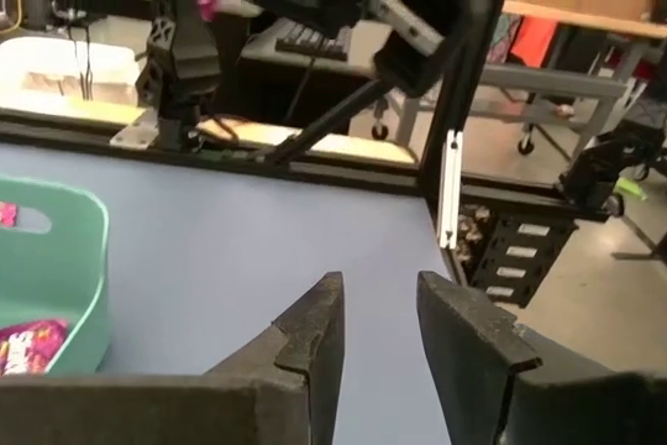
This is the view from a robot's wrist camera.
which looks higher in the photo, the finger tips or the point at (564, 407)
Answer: The finger tips.
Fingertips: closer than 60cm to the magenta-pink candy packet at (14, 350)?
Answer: Yes.
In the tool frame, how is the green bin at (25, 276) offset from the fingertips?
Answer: 26.2cm left, 8.9cm down and 18.4cm forward.
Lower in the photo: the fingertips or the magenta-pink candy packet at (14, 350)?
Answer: The magenta-pink candy packet at (14, 350).
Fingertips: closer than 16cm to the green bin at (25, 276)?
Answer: No.
